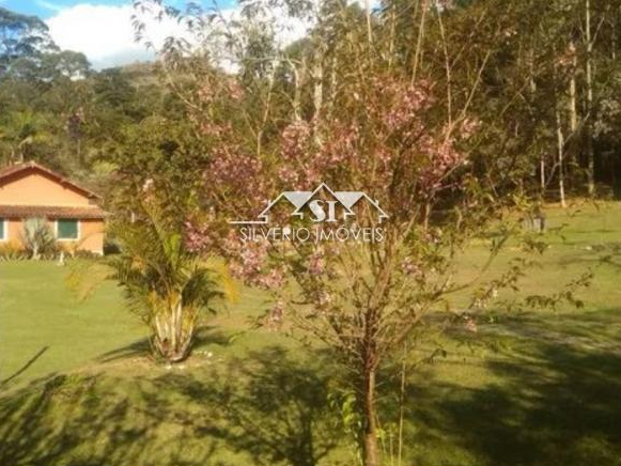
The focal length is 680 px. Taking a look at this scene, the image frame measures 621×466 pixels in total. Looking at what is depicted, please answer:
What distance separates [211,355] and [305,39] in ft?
18.5

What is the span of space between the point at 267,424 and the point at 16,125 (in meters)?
42.1

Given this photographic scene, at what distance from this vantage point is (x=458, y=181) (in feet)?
10.6

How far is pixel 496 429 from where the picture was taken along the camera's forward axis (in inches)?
218

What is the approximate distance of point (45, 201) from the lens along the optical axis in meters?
32.7

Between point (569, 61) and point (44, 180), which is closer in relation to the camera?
point (569, 61)

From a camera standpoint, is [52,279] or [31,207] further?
[31,207]

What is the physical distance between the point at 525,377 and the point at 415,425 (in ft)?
5.18

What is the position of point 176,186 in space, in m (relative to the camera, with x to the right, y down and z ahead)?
(-0.85, -0.30, 4.29)

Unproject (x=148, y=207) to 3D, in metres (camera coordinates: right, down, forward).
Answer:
(-1.77, -0.27, 7.38)

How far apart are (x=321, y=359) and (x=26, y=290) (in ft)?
39.7

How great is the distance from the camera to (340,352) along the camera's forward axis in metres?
3.54

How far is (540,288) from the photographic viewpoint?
12.6 meters

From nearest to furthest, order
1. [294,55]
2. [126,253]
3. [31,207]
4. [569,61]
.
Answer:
[569,61], [294,55], [126,253], [31,207]

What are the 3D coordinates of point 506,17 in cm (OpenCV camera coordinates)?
(91, -100, 312)

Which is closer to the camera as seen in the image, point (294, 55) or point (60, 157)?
point (294, 55)

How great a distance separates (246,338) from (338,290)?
6.49 meters

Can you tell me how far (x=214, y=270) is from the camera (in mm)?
8260

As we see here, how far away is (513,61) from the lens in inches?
127

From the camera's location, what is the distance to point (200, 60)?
354 cm

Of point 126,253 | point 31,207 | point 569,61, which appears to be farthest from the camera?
point 31,207

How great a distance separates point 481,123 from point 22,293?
16.0 meters

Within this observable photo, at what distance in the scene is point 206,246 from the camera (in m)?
3.39
